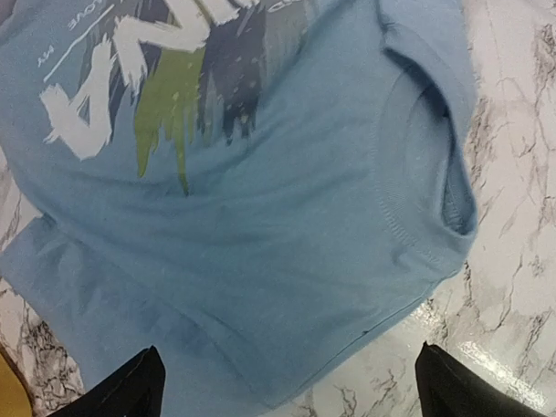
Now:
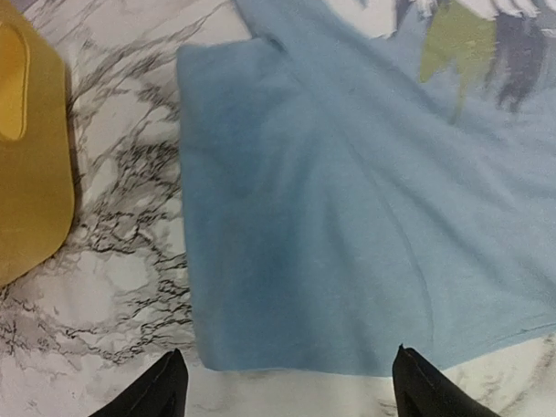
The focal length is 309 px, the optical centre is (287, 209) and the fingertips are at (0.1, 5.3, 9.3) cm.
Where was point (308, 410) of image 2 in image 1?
out of view
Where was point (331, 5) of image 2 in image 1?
[64, 141]
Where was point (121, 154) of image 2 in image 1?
[27, 339]
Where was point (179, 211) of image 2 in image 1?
[76, 363]
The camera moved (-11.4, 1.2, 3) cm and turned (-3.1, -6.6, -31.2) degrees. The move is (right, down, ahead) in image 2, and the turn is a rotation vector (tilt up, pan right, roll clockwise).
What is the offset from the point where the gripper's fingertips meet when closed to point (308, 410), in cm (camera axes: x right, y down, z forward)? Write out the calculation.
Match in image 1: out of view, so can't triangulate
Depth by eye ≈ 15.2 cm
Right of the camera ≈ 1.2 cm
Down from the camera ≈ 11.6 cm
From the fingertips = (right, down, depth) − fingertips = (1.2, 11.6, 15.2) − (0.1, 5.3, 9.3) = (1.1, 6.3, 5.9) cm
Would closing now pinch that exact spot? no
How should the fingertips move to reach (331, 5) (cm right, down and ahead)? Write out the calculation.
Match in image 1: (64, 141)
Lens distortion: too large to triangulate
Depth by eye ≈ 18.2 cm
Right of the camera ≈ 3.1 cm
Down from the camera ≈ -14.3 cm
From the fingertips = (right, down, depth) − fingertips = (3.1, -14.3, 18.2) − (0.1, 5.3, 9.3) = (3.0, -19.6, 8.9) cm
Would closing now pinch that exact spot? no
